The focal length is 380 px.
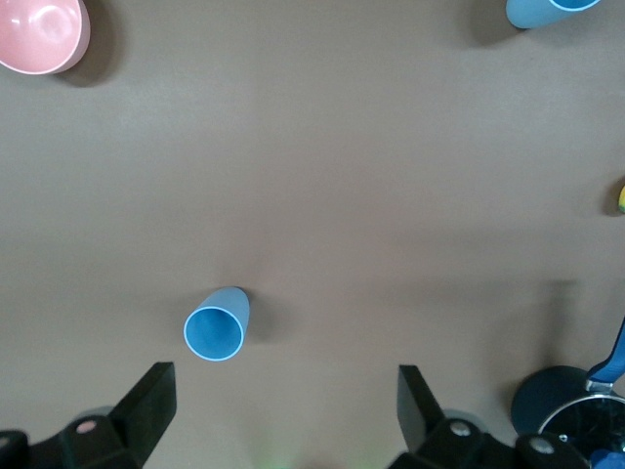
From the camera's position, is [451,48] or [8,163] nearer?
[451,48]

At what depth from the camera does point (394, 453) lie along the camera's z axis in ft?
2.15

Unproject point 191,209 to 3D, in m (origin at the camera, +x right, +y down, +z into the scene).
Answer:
(-0.182, -0.039, 0.560)

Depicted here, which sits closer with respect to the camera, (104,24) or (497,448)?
(497,448)

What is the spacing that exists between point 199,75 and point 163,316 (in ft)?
1.20

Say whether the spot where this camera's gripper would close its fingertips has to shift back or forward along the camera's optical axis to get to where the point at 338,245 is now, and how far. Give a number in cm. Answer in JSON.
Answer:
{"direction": "forward", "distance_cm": 40.7}

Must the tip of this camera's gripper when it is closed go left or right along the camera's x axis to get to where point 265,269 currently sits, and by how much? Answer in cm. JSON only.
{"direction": "left", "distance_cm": 6.5}

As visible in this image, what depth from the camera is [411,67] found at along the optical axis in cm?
51.3

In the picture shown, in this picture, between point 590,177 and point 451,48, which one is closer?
point 451,48

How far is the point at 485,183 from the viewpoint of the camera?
547 millimetres

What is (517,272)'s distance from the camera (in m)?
0.58

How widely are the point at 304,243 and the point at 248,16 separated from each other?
32.1cm

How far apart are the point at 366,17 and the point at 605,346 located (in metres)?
0.63

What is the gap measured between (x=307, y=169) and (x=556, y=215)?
37.5 cm

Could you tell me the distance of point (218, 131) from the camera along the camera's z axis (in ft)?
1.75

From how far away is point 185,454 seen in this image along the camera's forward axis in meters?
0.66

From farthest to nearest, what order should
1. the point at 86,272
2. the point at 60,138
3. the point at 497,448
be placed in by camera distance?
the point at 86,272, the point at 60,138, the point at 497,448

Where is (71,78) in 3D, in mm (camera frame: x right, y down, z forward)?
(-338, -219, 520)

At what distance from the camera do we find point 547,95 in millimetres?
519

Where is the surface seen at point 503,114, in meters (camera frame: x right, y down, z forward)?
(0.264, -0.170, 0.525)

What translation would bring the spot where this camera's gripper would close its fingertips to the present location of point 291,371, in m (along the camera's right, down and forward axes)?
(-0.028, 0.163, 0.456)

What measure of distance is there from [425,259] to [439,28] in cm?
32.1

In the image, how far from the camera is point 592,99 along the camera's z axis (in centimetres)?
52.0

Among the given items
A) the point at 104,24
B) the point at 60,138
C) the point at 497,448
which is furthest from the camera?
the point at 60,138

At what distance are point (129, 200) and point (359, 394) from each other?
477 millimetres

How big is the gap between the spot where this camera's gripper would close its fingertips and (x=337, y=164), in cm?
41.5

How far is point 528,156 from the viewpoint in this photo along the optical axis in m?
0.54
